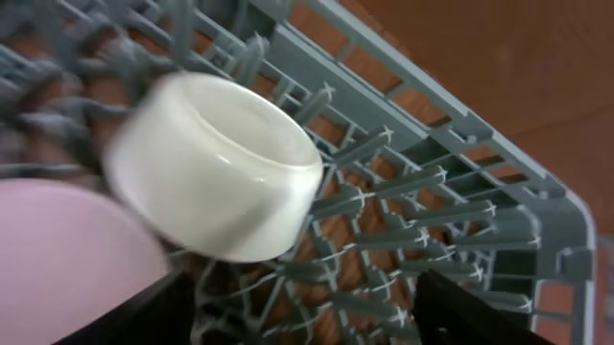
Query: Which way, right or left, must a person slide the white bowl at x=240, y=196 in this image to put it in line with the gripper?
Result: right
Query: Is moving left what the small white cup at x=221, y=168 must do to come in line with the stationary gripper? True or false?
Result: False.
Query: Would the fingertips overshoot the level of the small white cup at x=221, y=168 were the gripper moved 4 in forward along its axis? True or false?
Result: True.
